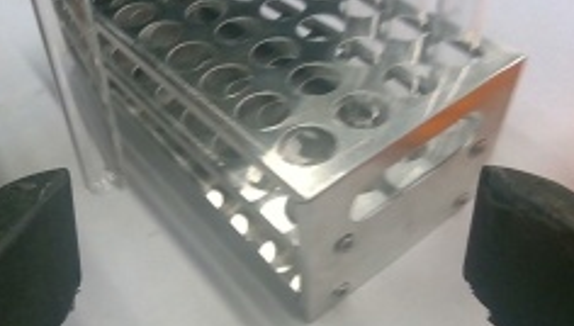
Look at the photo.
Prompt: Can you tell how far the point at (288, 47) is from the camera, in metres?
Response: 0.209

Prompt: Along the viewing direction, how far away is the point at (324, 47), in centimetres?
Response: 20.6

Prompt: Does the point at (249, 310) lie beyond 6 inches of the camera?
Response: yes

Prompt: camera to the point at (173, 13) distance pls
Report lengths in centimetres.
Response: 23.2

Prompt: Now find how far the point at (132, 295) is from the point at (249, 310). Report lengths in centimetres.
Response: 5.1

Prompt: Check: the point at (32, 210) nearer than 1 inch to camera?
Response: no

